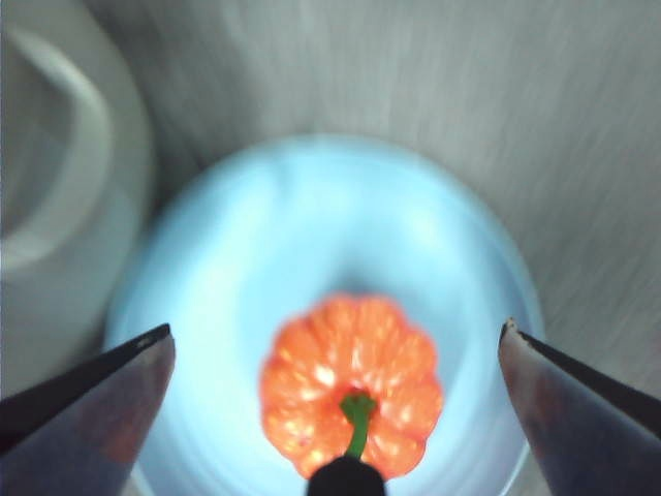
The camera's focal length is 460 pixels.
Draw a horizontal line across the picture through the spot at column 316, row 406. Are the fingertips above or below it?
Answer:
above
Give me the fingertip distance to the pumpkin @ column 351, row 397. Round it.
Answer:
6 cm
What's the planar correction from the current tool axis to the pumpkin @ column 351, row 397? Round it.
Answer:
right by 1 cm; down by 5 cm
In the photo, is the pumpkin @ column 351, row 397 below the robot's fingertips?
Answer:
yes
